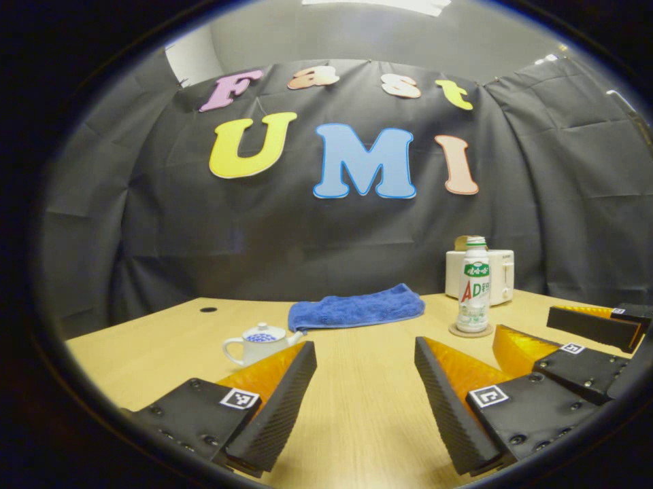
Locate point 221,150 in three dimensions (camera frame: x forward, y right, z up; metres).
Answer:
(0.725, -0.438, 0.418)

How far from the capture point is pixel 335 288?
728mm

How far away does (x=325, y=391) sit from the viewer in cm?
22.8

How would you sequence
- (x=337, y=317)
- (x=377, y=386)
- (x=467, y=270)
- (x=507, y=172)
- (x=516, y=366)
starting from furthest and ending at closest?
1. (x=507, y=172)
2. (x=337, y=317)
3. (x=467, y=270)
4. (x=377, y=386)
5. (x=516, y=366)

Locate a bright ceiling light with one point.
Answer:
[381, 6]

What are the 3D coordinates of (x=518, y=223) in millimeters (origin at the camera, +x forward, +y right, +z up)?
(629, 764, 108)

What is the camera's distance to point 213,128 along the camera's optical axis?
731 millimetres

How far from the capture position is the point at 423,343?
11.6 centimetres

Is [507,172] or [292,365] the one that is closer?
[292,365]

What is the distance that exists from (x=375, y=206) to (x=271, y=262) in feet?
1.35

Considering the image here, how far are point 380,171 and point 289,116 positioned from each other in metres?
0.45

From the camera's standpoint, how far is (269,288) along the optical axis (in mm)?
742

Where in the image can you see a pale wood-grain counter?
[360,407]

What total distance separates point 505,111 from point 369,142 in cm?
84.6

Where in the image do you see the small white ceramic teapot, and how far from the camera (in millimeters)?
(261,341), 265 millimeters

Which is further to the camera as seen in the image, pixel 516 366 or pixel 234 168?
pixel 234 168

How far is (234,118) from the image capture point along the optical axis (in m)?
0.73

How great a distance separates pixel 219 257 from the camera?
2.445 ft

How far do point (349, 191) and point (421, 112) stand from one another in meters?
0.54

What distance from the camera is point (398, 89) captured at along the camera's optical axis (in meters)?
0.72
